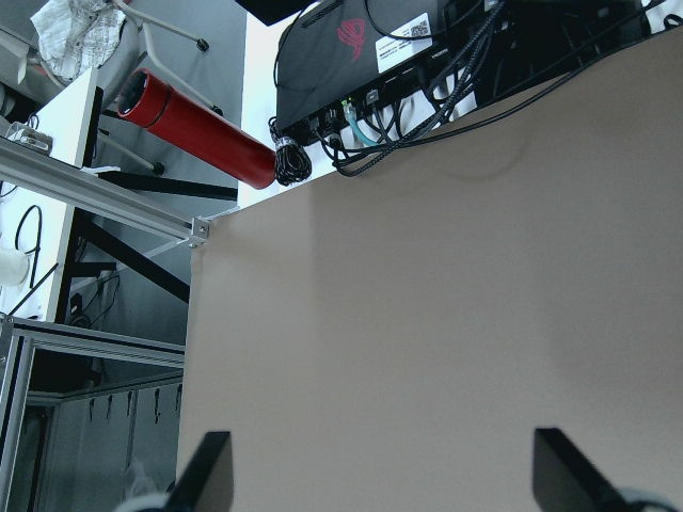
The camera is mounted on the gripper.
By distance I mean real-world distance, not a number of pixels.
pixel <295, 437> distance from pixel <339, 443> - 0.05 m.
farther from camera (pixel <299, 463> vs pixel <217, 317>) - Pixel <217, 317>.
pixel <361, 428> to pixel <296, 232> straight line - 0.21 m.
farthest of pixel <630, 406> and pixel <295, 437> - Pixel <295, 437>.
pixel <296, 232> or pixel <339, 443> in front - Pixel <339, 443>.
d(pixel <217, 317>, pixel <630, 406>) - 0.42 m.
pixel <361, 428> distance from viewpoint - 0.42 m.
